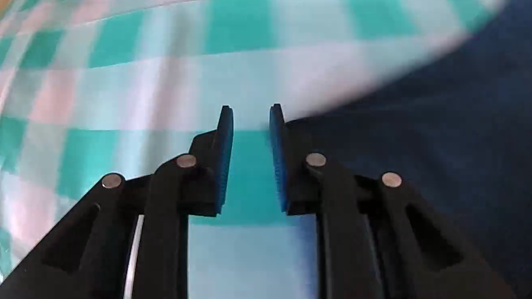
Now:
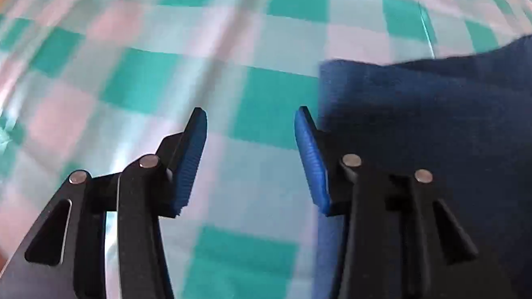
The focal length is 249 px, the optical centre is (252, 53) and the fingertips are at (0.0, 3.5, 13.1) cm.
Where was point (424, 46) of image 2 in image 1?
[402, 42]
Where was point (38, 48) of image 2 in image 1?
out of view
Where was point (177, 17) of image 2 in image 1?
[108, 81]
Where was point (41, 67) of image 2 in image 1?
[0, 162]
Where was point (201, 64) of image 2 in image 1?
[142, 137]
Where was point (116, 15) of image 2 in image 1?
[52, 89]
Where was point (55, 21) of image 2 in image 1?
[0, 106]
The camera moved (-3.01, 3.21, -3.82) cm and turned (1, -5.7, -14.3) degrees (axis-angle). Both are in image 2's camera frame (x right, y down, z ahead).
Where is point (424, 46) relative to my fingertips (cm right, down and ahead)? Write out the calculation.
Same point in image 1: (402, 42)
Lens distortion: too large to triangulate
Depth by eye ~ 19.2 cm
Right of the camera ~ 16.1 cm
Down from the camera ~ -0.7 cm
Offset = (right, down, depth) - fingertips = (16.1, -0.7, 19.2) - (0.0, 3.5, 13.1) = (16.1, -4.2, 6.1) cm
Would closing now pinch that exact spot? no
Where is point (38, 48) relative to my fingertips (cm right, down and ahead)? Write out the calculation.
Same point in image 1: out of view, so can't triangulate
Depth by eye ~ 19.9 cm
Right of the camera ~ -23.7 cm
Down from the camera ~ -0.5 cm
Offset = (right, down, depth) - fingertips = (-23.7, -0.5, 19.9) - (0.0, 3.5, 13.1) = (-23.7, -4.0, 6.8) cm
Would closing now pinch that exact spot? no
